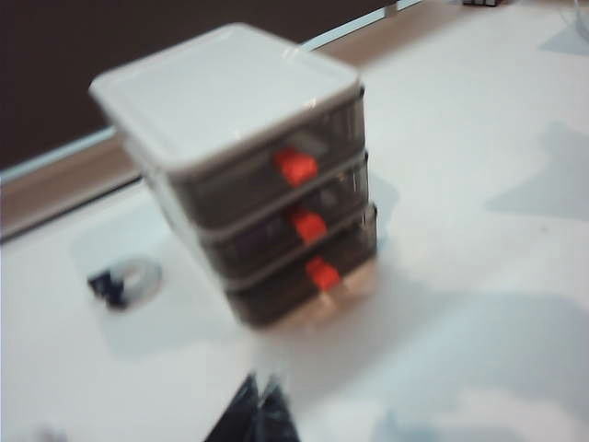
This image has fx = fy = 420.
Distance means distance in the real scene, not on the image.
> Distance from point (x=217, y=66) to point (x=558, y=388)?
It comes to 29.7 cm.
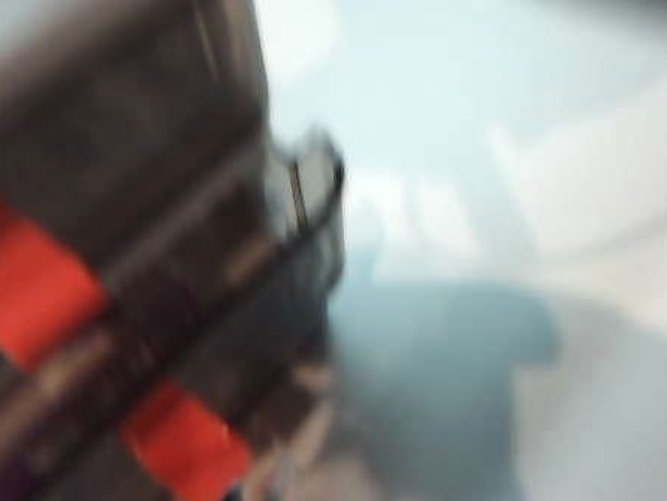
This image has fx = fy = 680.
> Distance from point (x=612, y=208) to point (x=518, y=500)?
It comes to 10.7 cm.
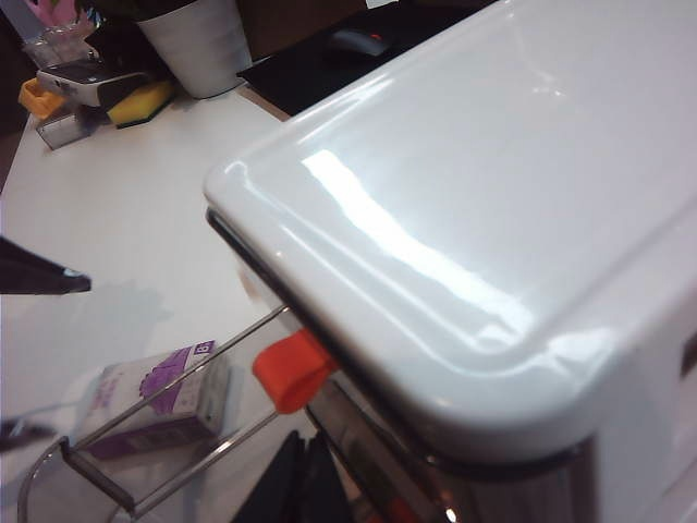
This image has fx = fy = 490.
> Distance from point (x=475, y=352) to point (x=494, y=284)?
It comes to 1.4 cm.
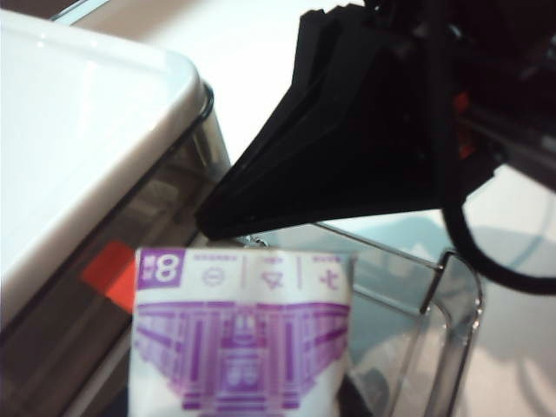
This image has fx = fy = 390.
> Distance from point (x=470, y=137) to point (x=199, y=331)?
It comes to 8.8 cm.
